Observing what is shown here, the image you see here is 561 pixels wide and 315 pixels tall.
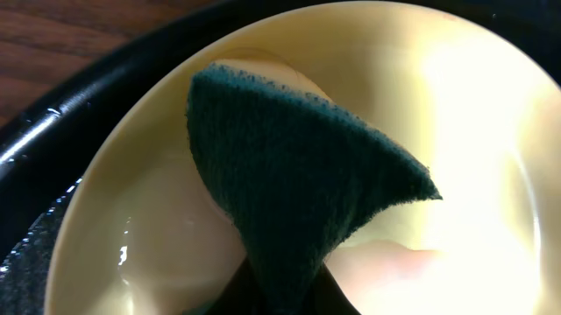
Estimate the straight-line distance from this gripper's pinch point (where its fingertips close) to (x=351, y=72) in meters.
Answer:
0.067

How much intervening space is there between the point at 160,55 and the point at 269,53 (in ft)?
0.111

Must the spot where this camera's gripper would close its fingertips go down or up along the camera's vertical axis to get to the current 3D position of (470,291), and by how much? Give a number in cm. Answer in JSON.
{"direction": "down", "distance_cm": 2.0}

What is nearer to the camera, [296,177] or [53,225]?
[296,177]

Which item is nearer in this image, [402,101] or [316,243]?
[316,243]

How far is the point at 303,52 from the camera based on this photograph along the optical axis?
3.57 inches

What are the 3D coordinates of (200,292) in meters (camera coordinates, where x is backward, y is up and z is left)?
(-0.096, -0.046, 0.028)

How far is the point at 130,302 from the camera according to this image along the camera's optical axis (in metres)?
0.091

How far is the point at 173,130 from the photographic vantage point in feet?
0.284

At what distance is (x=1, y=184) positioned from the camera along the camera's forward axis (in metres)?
0.079

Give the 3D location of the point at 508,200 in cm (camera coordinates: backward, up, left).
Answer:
(-10.7, -1.6, -8.6)

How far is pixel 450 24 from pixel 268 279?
0.093 meters

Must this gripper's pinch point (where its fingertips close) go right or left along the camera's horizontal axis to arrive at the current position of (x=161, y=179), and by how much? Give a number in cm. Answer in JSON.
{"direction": "left", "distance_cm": 3.7}

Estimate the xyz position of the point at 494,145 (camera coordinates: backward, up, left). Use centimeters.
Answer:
(-10.4, 0.4, -7.8)

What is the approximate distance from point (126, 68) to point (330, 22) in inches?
2.53

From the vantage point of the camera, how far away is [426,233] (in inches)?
4.26

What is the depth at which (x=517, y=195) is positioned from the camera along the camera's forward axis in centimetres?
10.6

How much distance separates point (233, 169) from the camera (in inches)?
2.78

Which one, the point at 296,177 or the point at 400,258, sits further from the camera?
the point at 400,258

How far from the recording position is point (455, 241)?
11.0 centimetres

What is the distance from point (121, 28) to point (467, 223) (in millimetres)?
142

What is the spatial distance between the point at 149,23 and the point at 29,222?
0.073m

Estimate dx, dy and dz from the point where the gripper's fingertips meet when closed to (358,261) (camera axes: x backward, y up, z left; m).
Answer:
(-0.011, -0.005, -0.029)

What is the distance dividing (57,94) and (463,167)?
0.139 meters

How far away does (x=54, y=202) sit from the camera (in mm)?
88
